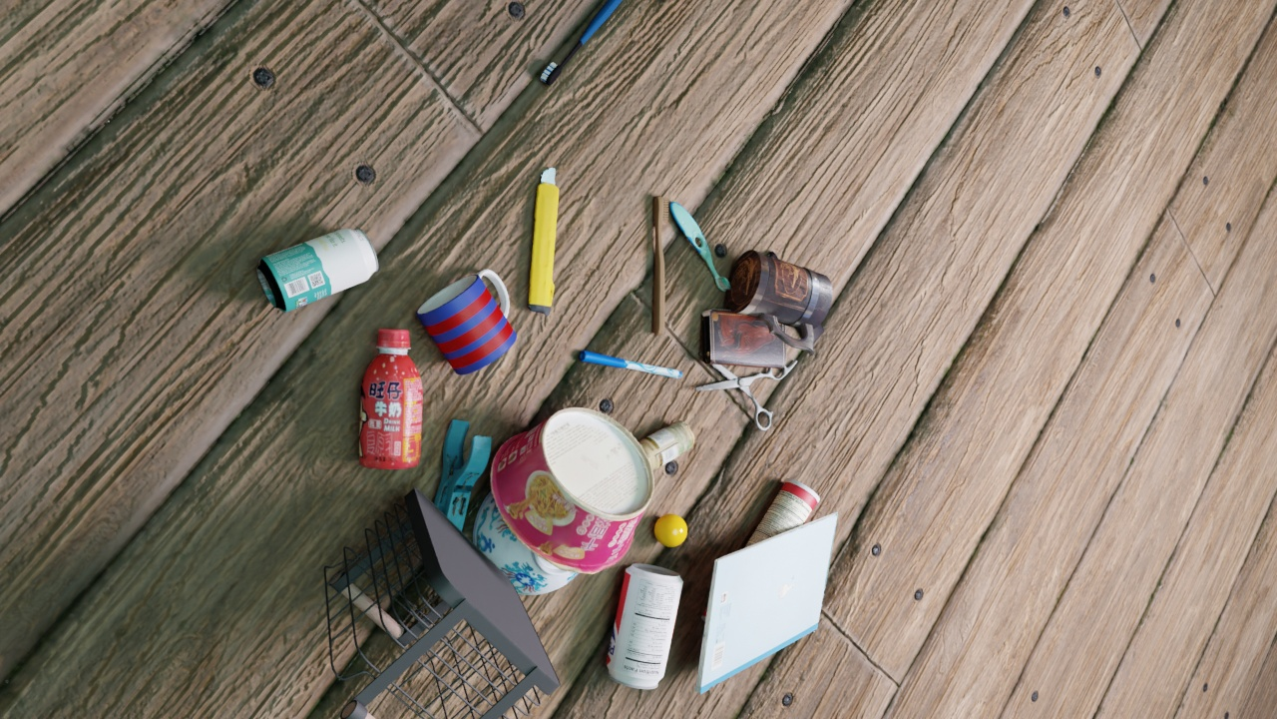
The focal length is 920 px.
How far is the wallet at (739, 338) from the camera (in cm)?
116.7
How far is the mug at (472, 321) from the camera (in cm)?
95.8
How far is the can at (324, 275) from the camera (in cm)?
87.2
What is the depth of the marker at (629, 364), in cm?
109.0
